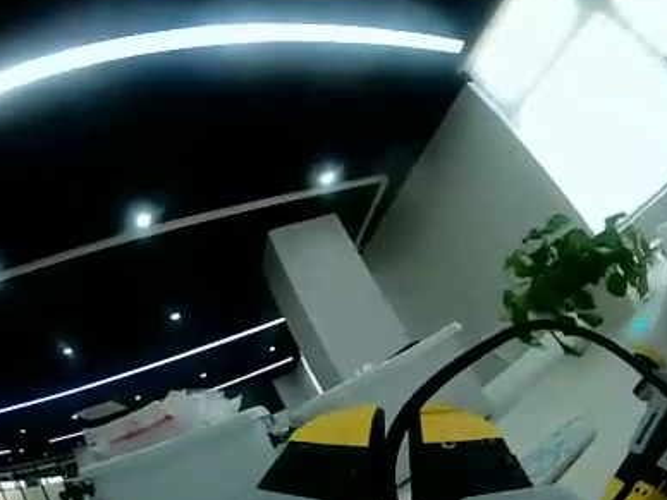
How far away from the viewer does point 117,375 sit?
14.812 ft

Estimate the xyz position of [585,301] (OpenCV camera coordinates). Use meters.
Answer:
(0.597, 0.136, 0.713)

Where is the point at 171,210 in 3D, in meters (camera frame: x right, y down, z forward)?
(-1.455, -0.324, 2.979)

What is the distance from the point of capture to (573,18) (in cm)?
168.4

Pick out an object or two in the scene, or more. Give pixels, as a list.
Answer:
- cable (557, 329)

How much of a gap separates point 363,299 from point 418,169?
1.471m

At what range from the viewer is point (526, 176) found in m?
2.462

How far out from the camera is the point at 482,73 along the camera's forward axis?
8.421 ft

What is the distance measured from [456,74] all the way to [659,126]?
1832 mm

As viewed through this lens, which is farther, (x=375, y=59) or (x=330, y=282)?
(x=330, y=282)

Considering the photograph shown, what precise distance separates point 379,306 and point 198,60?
8.144 ft

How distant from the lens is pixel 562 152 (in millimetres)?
2152

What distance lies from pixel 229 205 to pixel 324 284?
109.3 cm

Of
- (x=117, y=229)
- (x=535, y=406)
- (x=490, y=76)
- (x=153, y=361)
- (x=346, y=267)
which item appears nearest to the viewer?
(x=535, y=406)

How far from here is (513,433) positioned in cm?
52.2

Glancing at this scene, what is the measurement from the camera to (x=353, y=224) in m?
4.455

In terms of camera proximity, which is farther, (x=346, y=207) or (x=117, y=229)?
(x=346, y=207)

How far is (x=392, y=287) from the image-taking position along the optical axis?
457.2 centimetres
